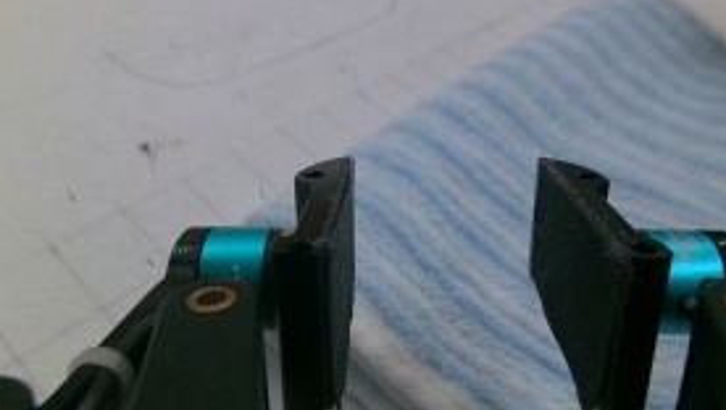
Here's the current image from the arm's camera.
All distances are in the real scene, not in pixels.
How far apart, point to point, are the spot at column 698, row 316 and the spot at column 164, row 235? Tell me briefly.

The distance is about 5.2 inches.

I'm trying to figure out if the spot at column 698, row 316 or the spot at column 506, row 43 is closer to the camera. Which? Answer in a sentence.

The spot at column 698, row 316 is closer to the camera.

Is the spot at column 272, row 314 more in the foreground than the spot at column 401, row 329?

yes

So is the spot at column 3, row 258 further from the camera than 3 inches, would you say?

yes

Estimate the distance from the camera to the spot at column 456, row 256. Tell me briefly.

Approximately 6.5 inches.

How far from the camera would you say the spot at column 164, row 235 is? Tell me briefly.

About 6.3 inches.

